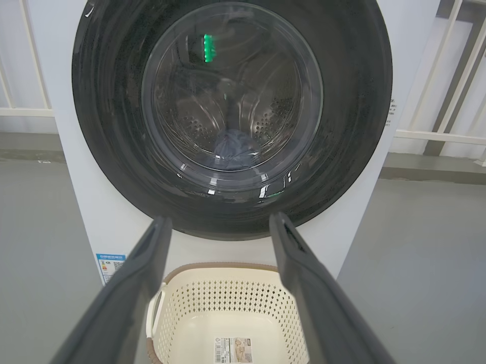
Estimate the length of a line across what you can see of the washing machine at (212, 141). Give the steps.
True size ≈ 58.3 cm
Endpoints: (61, 141), (391, 141)
Size in the image = 391 − 61 = 330 px
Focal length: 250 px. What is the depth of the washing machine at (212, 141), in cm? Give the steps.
Depth = focal length × true size ÷ size in the image = 250 × 58.3 ÷ 330 = 44.2 cm
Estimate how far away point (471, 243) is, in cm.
84.5
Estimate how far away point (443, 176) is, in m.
1.309
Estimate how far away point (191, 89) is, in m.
0.422
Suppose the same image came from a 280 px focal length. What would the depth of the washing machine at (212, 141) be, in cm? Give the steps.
Depth = focal length × true size ÷ size in the image = 280 × 58.3 ÷ 330 = 49.5 cm
